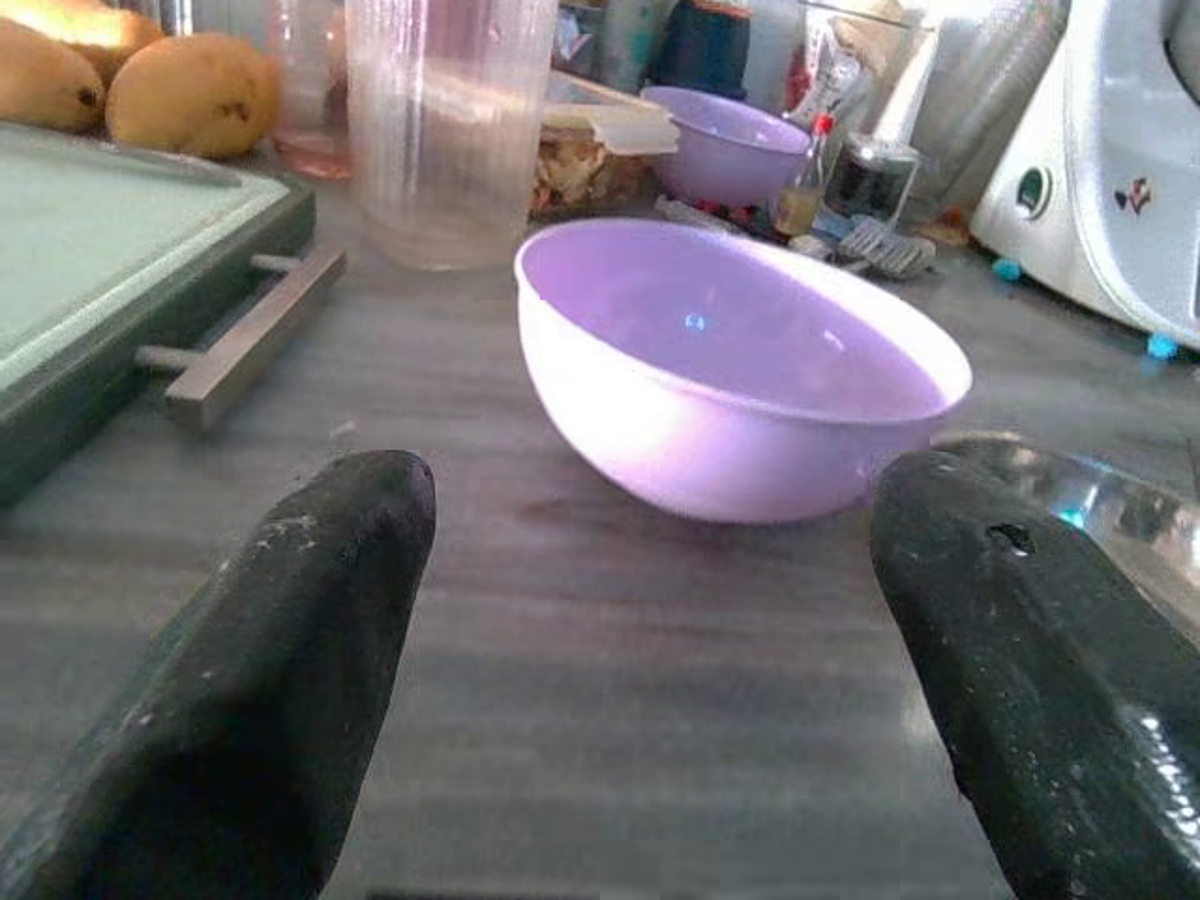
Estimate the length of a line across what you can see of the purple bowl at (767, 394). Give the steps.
Actual size ≈ 11.2 cm
Edges: (517, 311), (919, 445)
Size in the image = √((919 - 517)² + (445 - 311)²) = 424 px
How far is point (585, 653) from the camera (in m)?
0.185
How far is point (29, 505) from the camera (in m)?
0.188
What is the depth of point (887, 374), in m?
0.252
